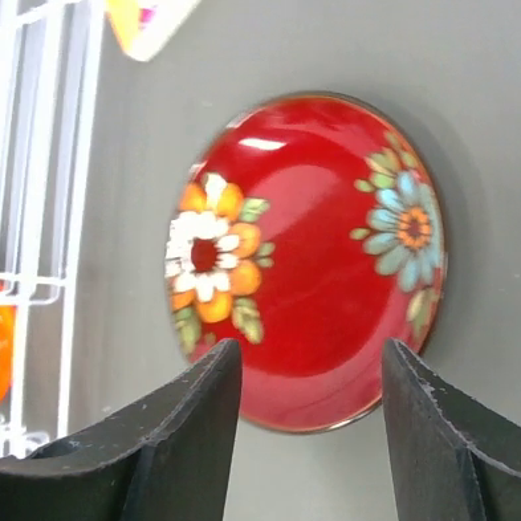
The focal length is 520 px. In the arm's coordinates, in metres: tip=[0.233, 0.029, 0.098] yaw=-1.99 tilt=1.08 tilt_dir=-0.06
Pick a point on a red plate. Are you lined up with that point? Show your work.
Red plate: at (304, 253)
Where the gripper would land if lowered vertically: (424, 342)
Error right in the image ≈ -0.058 m
Error up in the image ≈ 0.042 m
Image right, in the arm's axes = (cos(yaw), sin(yaw)) = (cos(-1.99), sin(-1.99)) = (-0.407, -0.913)
Image up, in the arm's axes = (-sin(yaw), cos(yaw)) = (0.913, -0.407)
Move = error right × image right + error up × image up = -0.058 × (-0.407, -0.913) + 0.042 × (0.913, -0.407) = (0.062, 0.036) m
Goal = tip + move = (0.233, 0.029) + (0.062, 0.036) = (0.295, 0.065) m
Distance to move = √(0.062² + 0.036²) = 0.072 m
Lined up (within 0.02 m)? 0.072 ≥ 0.02, so no
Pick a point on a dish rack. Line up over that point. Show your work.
Dish rack: at (7, 44)
Where the gripper would land if lowered vertically: (424, 342)
Error right in the image ≈ -0.356 m
Error up in the image ≈ 0.240 m
Image right, in the arm's axes = (cos(yaw), sin(yaw)) = (cos(-1.99), sin(-1.99)) = (-0.407, -0.913)
Image up, in the arm's axes = (-sin(yaw), cos(yaw)) = (0.913, -0.407)
Move = error right × image right + error up × image up = -0.356 × (-0.407, -0.913) + 0.240 × (0.913, -0.407) = (0.364, 0.227) m
Goal = tip + move = (0.233, 0.029) + (0.364, 0.227) = (0.597, 0.256) m
Distance to move = √(0.364² + 0.227²) = 0.429 m
Already lined up (within 0.02 m)? 0.429 ≥ 0.02, so no
